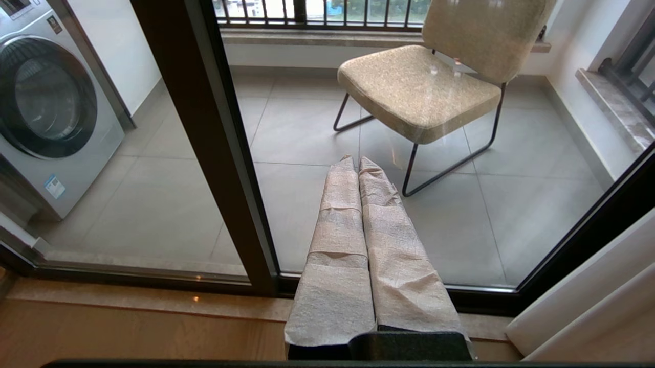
**Which of these two is further from the camera: pixel (189, 85), pixel (38, 277)?**
Pixel (38, 277).

**Between pixel (121, 280) and pixel (79, 271), what's the distance? Answer in centimetres.**
17 centimetres.

**I'd like to know the distance between pixel (36, 289) and pixel (117, 335). Answer in centimetres.**
43 centimetres.

**What distance is pixel (117, 335) from the camera at? Answer in centimetres.**
117 centimetres.

**Give me the range from the camera to pixel (36, 289). Answer in centimetres.**
129 centimetres.

**How far from pixel (38, 277) is pixel (189, 85)? Answer in centimetres.**
127 centimetres.

